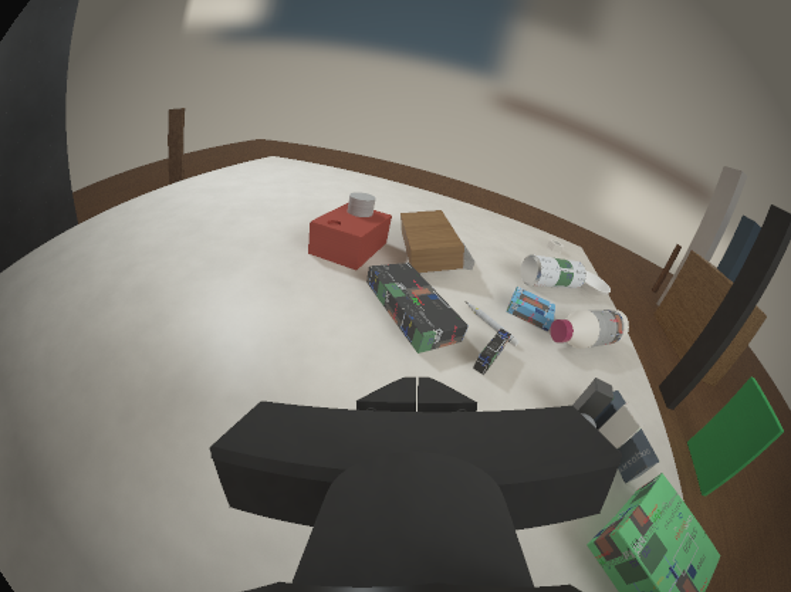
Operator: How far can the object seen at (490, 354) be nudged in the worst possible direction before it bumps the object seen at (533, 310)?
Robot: 7.9 cm
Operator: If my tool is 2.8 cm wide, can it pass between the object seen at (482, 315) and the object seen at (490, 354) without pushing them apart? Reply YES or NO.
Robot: NO
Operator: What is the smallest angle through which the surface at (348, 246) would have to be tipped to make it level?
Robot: 90 degrees
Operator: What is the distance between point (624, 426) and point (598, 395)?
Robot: 4.1 cm
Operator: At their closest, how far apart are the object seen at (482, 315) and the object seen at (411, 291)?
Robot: 5.0 cm
